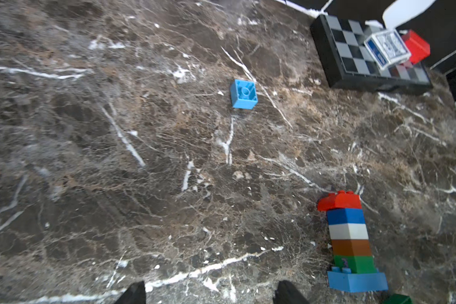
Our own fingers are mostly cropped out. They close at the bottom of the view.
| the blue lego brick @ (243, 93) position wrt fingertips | Right: 54 mm, then up: 54 mm, then forward: 259 mm |
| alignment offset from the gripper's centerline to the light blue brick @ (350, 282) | Right: 174 mm, then down: 133 mm |
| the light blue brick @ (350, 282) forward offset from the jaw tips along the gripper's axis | 102 mm |
